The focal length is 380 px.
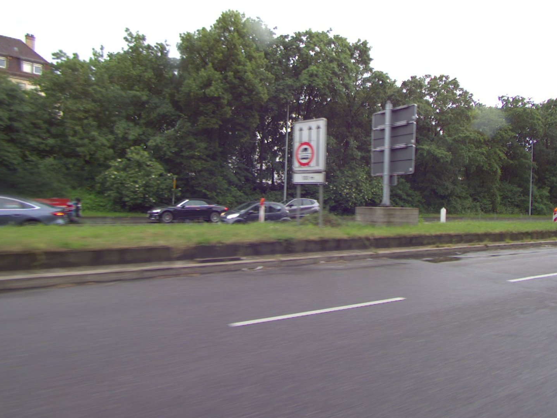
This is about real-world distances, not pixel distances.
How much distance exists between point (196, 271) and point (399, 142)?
951cm

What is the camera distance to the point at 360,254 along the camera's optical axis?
1027cm

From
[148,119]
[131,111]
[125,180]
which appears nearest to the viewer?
[125,180]

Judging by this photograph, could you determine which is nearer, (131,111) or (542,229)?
(542,229)

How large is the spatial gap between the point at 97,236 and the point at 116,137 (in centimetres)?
2229

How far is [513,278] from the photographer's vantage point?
302 inches

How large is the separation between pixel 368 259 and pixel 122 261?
609 centimetres

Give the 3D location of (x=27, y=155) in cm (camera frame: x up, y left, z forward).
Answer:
(338, 1648, 2556)

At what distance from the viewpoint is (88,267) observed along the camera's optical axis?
7598 mm

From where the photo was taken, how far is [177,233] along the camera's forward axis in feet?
33.0

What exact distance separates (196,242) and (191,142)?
21552mm

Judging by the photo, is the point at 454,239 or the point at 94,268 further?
the point at 454,239

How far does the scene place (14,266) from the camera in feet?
23.2

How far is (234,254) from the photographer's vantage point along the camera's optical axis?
906 centimetres

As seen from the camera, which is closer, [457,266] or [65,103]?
[457,266]

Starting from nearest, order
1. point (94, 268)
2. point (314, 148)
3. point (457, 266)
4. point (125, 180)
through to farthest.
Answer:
1. point (94, 268)
2. point (457, 266)
3. point (314, 148)
4. point (125, 180)

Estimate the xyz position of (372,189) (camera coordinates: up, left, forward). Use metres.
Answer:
(1.83, -9.09, 36.50)

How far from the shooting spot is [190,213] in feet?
73.4

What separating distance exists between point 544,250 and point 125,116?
29.1m

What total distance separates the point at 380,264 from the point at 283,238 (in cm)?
252

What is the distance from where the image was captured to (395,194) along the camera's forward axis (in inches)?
1553

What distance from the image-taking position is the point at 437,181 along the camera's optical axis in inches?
1609

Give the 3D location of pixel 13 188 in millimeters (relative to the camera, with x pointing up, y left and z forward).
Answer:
(791, 10787, 15863)
